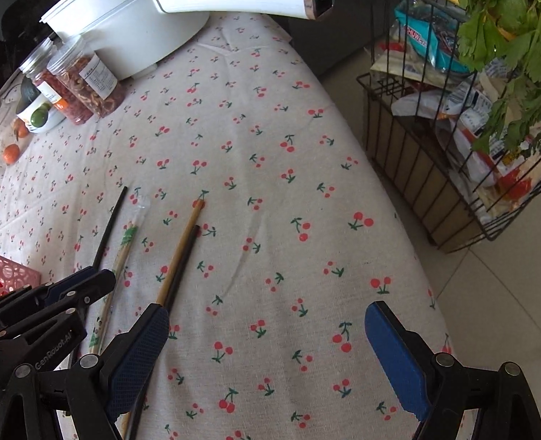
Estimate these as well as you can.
How much is the distance from the cherry-print tabletop at pixel 267,201 to the spot at 347,161 in millimetres? Write "N/A" for anything that's not in the picture.

70 mm

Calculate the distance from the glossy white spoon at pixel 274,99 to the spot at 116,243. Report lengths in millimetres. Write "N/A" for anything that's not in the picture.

N/A

